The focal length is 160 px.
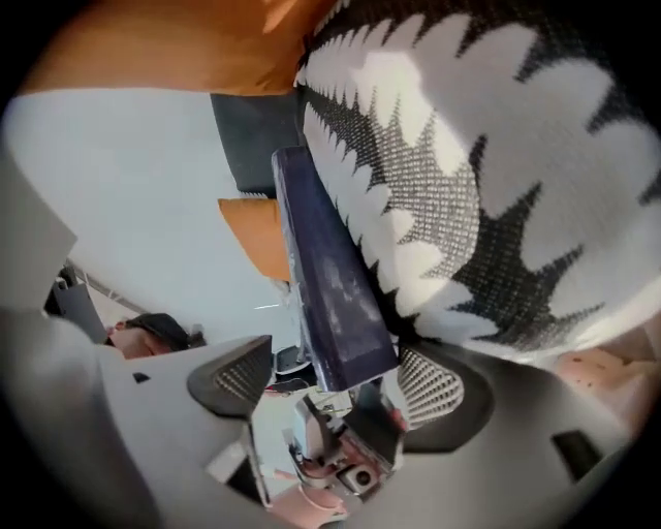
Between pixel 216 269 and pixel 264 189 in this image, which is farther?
pixel 216 269

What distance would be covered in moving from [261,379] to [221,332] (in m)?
2.855

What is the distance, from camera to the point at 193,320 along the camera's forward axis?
5.164 feet

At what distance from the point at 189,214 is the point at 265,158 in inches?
20.70

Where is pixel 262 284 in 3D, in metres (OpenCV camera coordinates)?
(-0.622, 0.214, 1.344)

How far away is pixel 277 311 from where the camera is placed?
1986mm

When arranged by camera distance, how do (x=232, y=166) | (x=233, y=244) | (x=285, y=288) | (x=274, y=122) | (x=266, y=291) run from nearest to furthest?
(x=274, y=122), (x=232, y=166), (x=233, y=244), (x=285, y=288), (x=266, y=291)

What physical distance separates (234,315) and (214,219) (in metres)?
1.506

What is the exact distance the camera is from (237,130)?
1.161ft

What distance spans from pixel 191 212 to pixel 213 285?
0.770 metres

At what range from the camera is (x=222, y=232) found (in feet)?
2.507

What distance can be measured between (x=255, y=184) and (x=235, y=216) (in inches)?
5.45

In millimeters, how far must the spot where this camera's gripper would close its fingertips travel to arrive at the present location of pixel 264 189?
574

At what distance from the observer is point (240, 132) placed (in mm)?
360

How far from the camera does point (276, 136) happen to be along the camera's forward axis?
37.9 cm

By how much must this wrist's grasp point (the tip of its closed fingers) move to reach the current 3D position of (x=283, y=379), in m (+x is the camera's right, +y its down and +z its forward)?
(-0.461, 1.103, 1.170)

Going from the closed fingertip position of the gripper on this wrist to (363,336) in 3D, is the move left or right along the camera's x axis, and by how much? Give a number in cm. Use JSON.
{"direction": "right", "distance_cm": 2.7}

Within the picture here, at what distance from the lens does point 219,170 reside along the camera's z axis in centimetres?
50.3

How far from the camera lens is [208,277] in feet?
3.395

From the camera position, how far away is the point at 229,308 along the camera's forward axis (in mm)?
1539

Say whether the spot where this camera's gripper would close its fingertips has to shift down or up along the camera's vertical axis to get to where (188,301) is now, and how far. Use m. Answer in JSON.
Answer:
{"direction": "down", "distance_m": 0.343}

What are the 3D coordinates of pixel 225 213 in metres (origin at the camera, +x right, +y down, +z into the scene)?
(-0.405, -0.183, 0.520)

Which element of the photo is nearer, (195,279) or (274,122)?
(274,122)

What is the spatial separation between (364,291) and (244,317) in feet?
7.314

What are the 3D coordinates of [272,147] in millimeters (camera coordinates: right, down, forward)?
(-184, -352, 405)

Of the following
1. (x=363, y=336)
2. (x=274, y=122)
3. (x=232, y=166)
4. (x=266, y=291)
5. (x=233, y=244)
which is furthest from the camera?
(x=266, y=291)

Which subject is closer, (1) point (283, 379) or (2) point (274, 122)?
(2) point (274, 122)
